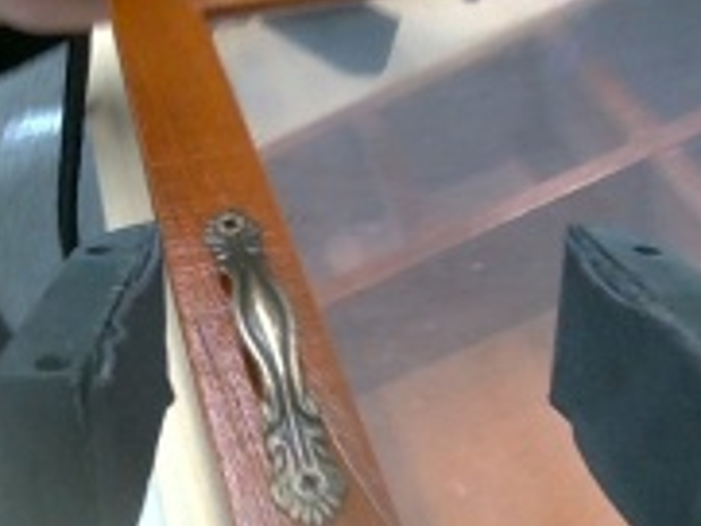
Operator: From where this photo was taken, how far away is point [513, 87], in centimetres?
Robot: 20.7
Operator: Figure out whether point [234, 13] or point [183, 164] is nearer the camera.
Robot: point [183, 164]
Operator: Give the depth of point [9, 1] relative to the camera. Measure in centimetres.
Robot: 34.1
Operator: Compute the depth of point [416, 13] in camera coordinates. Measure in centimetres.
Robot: 22.1
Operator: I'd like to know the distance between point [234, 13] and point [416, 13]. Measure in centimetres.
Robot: 4.8
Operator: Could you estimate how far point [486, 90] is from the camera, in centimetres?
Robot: 20.5
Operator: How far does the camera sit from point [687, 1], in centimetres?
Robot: 23.1
